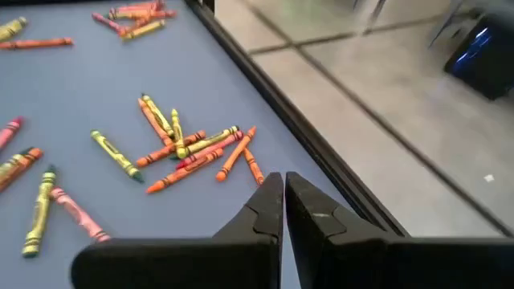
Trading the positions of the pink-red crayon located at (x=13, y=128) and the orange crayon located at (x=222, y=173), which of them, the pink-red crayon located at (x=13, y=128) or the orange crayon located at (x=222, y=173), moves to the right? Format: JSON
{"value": "the pink-red crayon"}
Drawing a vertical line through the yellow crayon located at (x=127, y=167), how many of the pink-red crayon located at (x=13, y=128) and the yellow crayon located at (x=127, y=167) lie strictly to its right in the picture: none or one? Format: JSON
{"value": "none"}
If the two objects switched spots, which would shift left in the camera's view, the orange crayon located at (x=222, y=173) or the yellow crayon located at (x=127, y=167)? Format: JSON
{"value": "the orange crayon"}
